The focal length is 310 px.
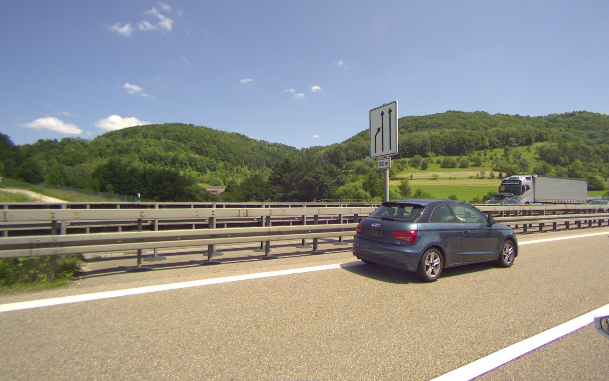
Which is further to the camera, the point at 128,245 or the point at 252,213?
the point at 252,213

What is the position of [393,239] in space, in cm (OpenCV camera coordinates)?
(142, 74, 512)

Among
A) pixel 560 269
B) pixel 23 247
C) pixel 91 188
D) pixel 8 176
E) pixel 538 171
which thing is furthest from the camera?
pixel 91 188

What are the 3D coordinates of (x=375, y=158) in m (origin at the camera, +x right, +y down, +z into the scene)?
(2.26, -1.08, 10.34)

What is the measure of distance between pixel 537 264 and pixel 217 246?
25.2 feet

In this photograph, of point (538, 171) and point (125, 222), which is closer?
point (125, 222)

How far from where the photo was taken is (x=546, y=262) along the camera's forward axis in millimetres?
6956

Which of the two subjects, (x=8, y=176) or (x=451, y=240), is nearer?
(x=451, y=240)

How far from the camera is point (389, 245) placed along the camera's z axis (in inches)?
198

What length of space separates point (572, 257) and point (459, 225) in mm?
3897

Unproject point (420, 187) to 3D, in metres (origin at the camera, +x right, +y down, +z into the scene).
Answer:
(27.56, -1.20, 75.47)

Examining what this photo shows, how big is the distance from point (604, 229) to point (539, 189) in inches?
1078

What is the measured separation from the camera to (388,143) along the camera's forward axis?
9823 millimetres

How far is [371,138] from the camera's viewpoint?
407 inches

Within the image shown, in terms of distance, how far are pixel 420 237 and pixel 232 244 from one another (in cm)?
550

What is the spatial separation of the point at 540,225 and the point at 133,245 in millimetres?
18172

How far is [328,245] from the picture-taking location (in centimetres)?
897

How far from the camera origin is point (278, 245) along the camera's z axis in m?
8.82

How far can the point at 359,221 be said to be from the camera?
18.3 ft

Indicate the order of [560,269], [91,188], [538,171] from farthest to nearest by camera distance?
[91,188]
[538,171]
[560,269]

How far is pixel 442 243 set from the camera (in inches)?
219

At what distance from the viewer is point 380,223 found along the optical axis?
17.3 feet

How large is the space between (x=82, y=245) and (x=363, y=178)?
247ft
